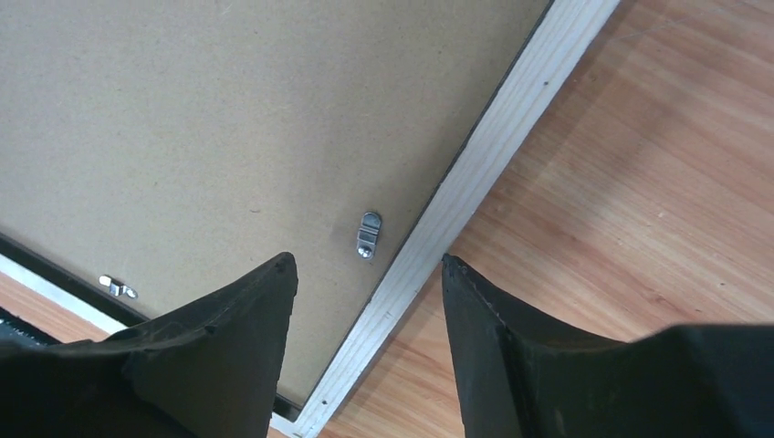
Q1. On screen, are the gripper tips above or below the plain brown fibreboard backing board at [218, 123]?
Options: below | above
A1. below

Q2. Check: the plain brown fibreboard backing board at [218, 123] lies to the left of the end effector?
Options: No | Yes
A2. Yes

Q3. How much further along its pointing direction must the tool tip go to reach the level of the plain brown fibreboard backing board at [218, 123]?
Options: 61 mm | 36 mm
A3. 61 mm

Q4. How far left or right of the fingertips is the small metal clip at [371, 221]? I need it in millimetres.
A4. 1 mm to the right

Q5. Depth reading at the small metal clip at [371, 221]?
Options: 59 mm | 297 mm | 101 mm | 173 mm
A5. 173 mm

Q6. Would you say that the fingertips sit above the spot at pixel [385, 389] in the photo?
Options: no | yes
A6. yes

